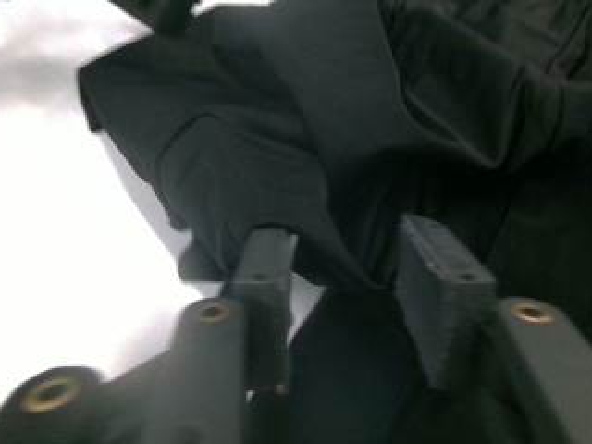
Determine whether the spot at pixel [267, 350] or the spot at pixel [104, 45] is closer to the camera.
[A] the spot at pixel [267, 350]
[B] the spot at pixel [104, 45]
[A] the spot at pixel [267, 350]
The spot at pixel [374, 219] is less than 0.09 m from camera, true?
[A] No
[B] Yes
[A] No
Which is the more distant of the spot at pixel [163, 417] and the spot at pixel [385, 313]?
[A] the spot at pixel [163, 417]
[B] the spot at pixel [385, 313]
[B] the spot at pixel [385, 313]
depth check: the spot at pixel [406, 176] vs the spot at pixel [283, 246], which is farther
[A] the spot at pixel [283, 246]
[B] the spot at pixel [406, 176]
[B] the spot at pixel [406, 176]
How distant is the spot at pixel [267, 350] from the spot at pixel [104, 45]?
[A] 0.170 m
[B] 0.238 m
[B] 0.238 m
